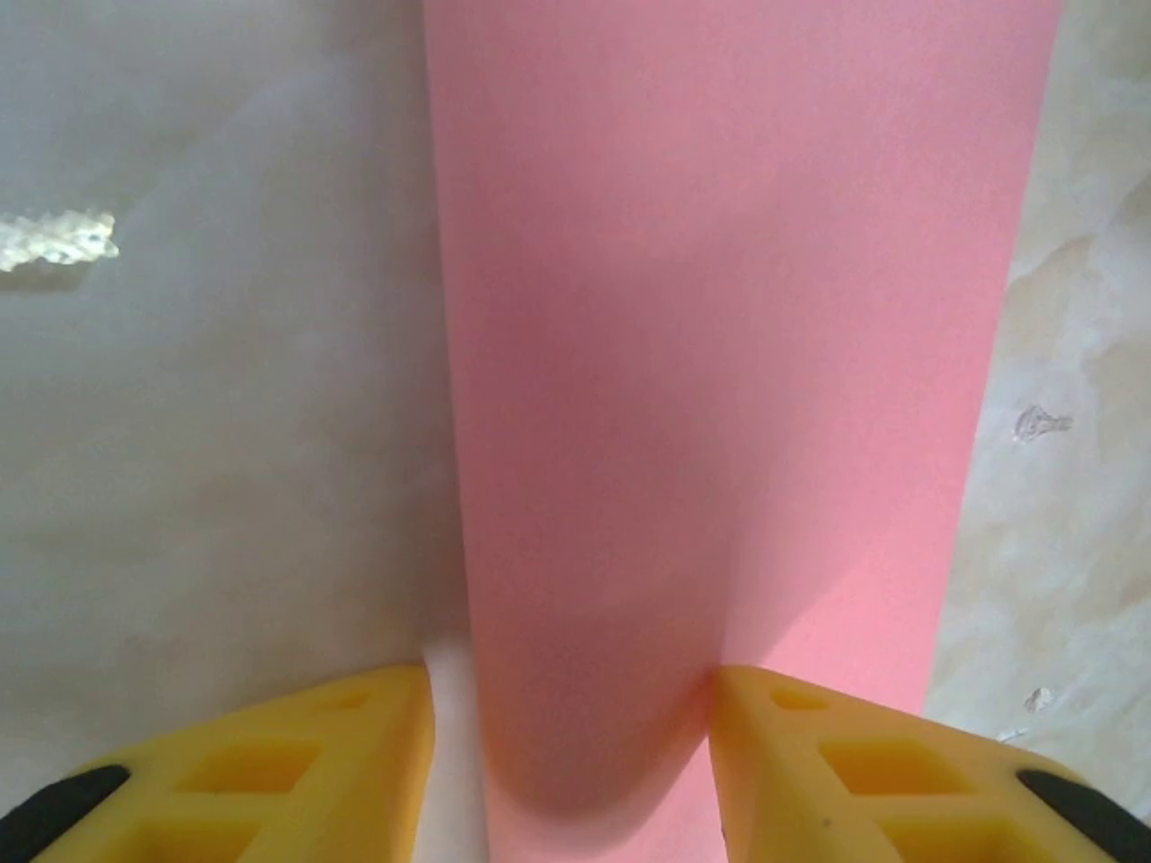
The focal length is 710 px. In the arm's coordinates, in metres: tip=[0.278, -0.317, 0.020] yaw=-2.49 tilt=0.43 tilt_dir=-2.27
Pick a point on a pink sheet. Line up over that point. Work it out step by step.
Pink sheet: pixel (729, 216)
Where the gripper would land: (565, 688)
Error right in the picture: about 0.021 m
Error up in the picture: about 0.061 m
Picture right, in the arm's axes = (cos(yaw), sin(yaw)) = (cos(-2.49), sin(-2.49)) = (-0.795, -0.606)
Picture up, in the arm's axes = (-sin(yaw), cos(yaw)) = (0.606, -0.795)
Move = error right * picture right + error up * picture up = 0.021 * (-0.795, -0.606) + 0.061 * (0.606, -0.795) = (0.020, -0.061) m
Target = tip + move = (0.278, -0.317) + (0.020, -0.061) = (0.298, -0.378) m
Distance to move = sqrt(0.020^2 + (-0.061)^2) = 0.064 m
Lined up to begin with (within 0.02 m)? 0.064 >= 0.02, so no
